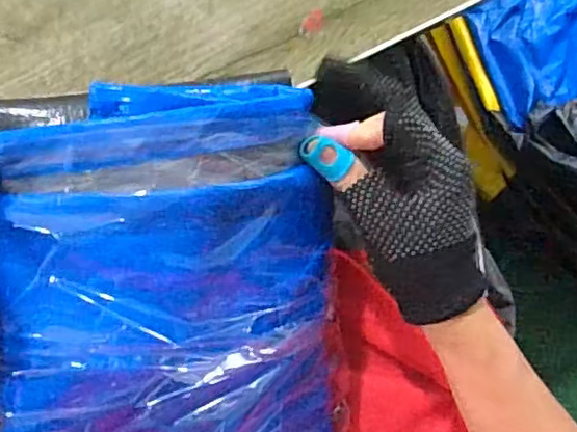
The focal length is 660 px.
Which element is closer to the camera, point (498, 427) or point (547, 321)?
point (498, 427)

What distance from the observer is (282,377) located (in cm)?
36.2

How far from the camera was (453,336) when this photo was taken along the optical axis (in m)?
0.352

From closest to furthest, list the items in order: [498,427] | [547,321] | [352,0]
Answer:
[498,427], [352,0], [547,321]

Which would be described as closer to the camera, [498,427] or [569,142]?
[498,427]

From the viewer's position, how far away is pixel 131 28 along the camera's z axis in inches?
15.87

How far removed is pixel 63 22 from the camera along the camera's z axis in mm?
401

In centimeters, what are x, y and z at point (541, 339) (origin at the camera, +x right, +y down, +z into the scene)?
(32.5, 15.9, 83.0)

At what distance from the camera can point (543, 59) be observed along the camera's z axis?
2.597 feet

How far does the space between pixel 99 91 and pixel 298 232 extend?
123 mm

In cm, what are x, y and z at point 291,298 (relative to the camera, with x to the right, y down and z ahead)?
(0.2, 4.5, 35.8)

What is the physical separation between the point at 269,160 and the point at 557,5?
620 millimetres

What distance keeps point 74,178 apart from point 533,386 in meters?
0.263

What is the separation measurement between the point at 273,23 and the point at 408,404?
26.0 cm

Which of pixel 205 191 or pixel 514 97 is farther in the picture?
pixel 514 97

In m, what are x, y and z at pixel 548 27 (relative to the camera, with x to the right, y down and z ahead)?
(0.320, -0.232, 0.794)

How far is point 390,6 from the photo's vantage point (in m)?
0.413

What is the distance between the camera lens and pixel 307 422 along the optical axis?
384 mm

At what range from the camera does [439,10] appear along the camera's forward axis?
41.5 cm

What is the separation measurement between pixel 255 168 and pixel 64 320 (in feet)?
0.385

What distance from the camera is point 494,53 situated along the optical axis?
0.727 m

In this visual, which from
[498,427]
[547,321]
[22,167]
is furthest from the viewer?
[547,321]
